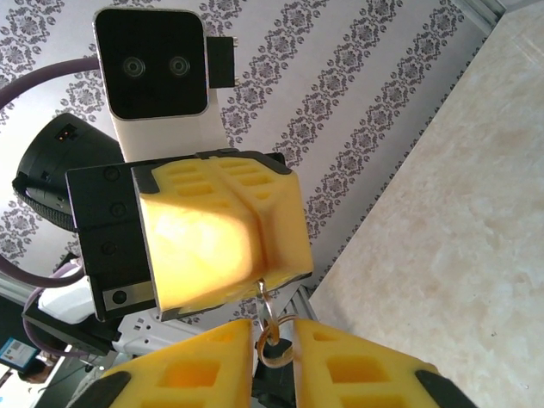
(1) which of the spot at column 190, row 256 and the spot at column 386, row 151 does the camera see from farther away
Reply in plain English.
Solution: The farther one is the spot at column 386, row 151.
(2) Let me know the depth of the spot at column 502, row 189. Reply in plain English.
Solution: It's 0.452 meters away.
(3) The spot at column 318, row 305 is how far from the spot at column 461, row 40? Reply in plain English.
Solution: Somewhere around 0.656 meters.
